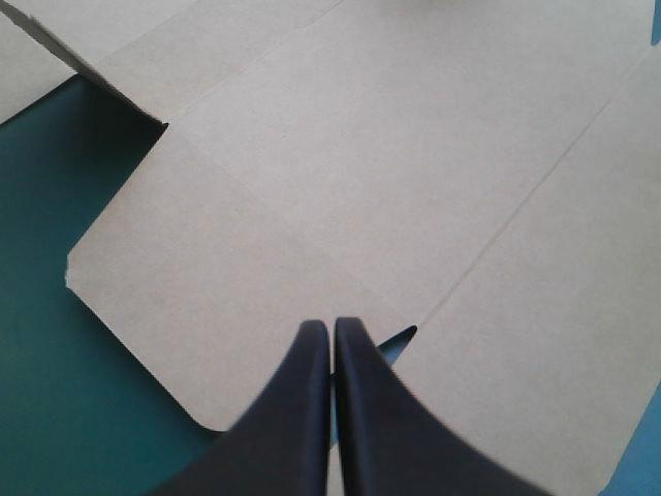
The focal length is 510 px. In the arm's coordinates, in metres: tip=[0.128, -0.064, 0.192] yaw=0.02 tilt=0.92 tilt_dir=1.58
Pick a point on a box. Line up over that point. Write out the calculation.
Box: at (413, 154)
Spot straight below the gripper: (328, 447)
Error right in the image ≈ 0.061 m
Error up in the image ≈ 0.179 m
Image right, in the arm's axes = (cos(yaw), sin(yaw)) = (cos(0.02), sin(0.02)) = (1.000, 0.020)
Image up, in the arm's axes = (-sin(yaw), cos(yaw)) = (-0.020, 1.000)
Move = error right × image right + error up × image up = 0.061 × (1.000, 0.020) + 0.179 × (-0.020, 1.000) = (0.057, 0.180) m
Target = tip + move = (0.128, -0.064) + (0.057, 0.180) = (0.185, 0.116) m
Length of the move = √(0.057² + 0.180²) = 0.189 m
Lined up to begin with (within 0.02 m)? 0.189 ≥ 0.02, so no
